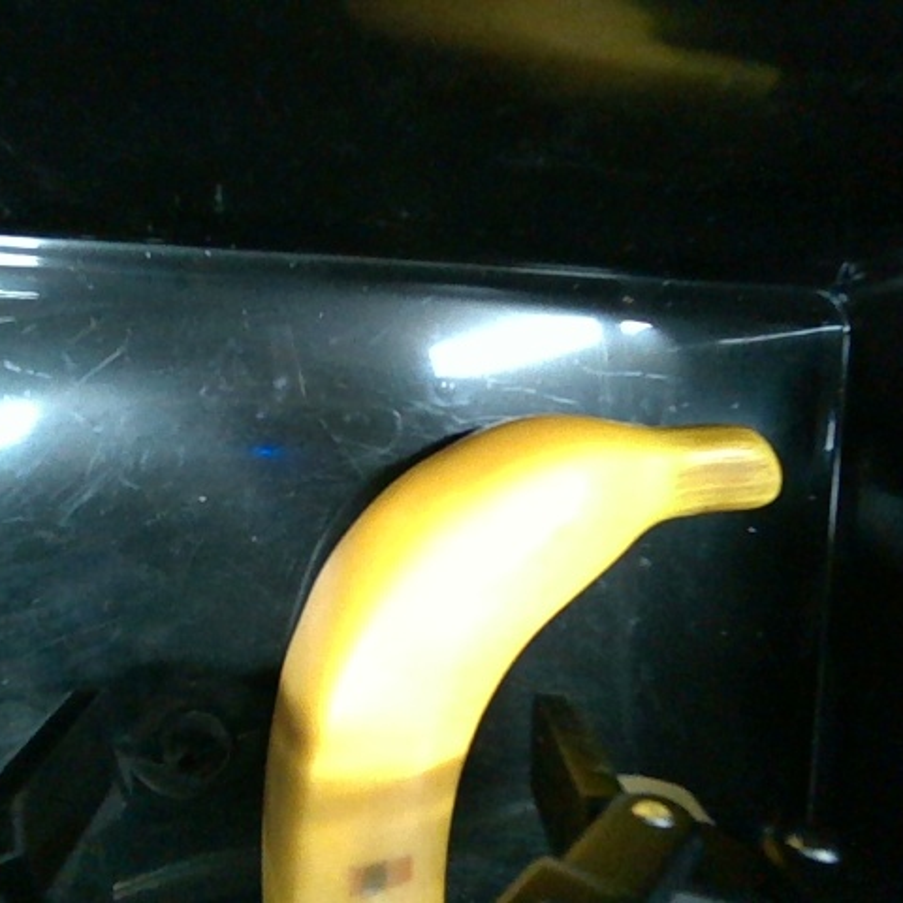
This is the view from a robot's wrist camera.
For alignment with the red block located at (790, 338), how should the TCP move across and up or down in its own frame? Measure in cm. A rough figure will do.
I can't find the red block in this picture.
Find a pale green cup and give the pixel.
This photo doesn't show any pale green cup.
